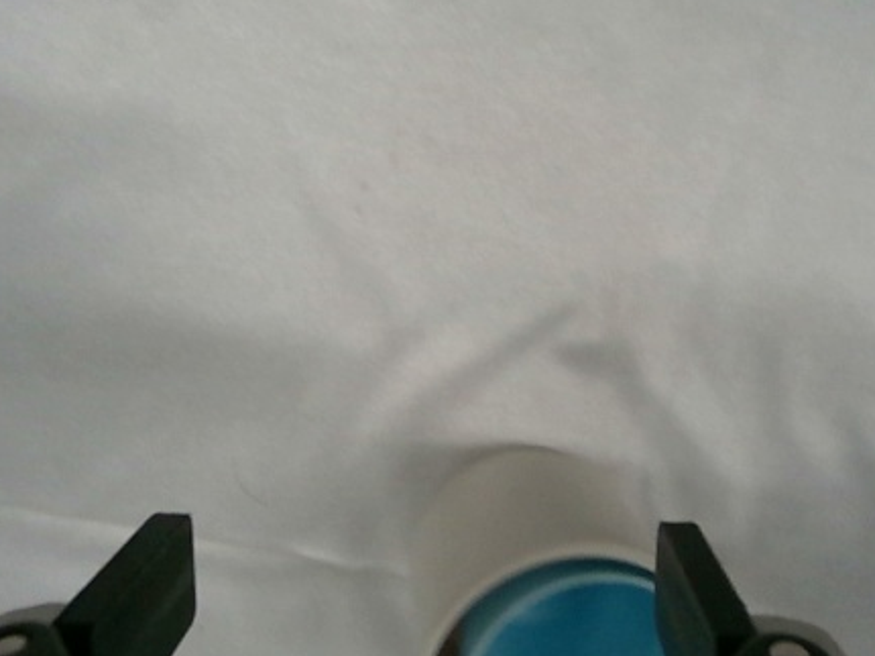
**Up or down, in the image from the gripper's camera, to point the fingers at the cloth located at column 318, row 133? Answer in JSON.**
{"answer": "up"}

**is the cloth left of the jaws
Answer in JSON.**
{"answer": true}

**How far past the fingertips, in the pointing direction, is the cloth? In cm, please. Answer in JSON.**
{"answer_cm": 12.0}

